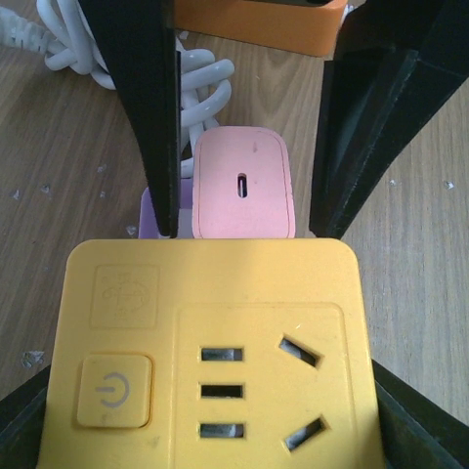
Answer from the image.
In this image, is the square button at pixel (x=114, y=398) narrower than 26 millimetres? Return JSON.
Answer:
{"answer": true}
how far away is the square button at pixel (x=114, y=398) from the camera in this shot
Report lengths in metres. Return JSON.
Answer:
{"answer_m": 0.067}
